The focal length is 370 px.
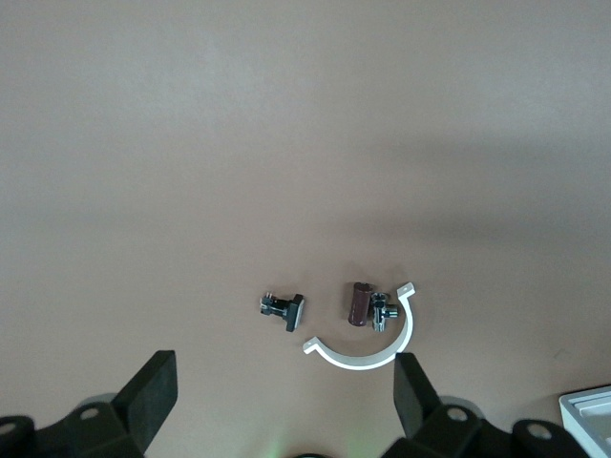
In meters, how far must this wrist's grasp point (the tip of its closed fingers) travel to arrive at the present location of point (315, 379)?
0.498

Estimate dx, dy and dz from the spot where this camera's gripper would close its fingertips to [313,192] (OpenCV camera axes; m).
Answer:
(0.018, -0.120, 0.364)

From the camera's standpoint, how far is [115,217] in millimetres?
557

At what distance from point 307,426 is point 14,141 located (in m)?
0.651

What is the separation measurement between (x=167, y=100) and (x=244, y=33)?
0.137m

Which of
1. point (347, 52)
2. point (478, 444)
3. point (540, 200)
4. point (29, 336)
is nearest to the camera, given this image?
point (478, 444)

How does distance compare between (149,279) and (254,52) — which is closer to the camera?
(254,52)

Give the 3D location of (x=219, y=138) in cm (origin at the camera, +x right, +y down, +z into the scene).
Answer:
(-12.4, -13.1, 51.3)

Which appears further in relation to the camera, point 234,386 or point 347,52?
point 234,386

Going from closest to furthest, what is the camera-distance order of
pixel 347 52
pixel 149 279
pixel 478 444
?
pixel 478 444
pixel 347 52
pixel 149 279

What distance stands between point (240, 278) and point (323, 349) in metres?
0.174

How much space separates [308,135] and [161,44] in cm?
22.5

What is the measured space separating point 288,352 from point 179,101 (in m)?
0.418

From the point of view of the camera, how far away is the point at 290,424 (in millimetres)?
657

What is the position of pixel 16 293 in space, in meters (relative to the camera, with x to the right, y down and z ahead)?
(-0.483, 0.100, 0.607)

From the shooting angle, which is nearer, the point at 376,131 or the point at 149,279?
the point at 376,131

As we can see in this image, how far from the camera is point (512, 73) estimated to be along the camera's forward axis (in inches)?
18.40

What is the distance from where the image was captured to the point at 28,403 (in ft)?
2.216

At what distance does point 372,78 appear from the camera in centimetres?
47.9

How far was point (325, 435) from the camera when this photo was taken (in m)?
0.661

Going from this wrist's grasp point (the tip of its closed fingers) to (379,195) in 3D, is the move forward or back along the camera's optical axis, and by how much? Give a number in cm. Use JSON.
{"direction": "forward", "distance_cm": 36.0}

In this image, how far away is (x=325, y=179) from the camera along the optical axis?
1.714 feet

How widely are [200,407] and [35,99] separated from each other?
1.812 feet

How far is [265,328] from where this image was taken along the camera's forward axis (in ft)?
1.972

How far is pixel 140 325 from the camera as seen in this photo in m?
0.613

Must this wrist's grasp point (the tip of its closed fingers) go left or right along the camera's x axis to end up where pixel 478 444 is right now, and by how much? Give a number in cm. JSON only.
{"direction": "right", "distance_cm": 5.5}

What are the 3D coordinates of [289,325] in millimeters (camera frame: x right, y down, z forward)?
(-29, 141, 563)
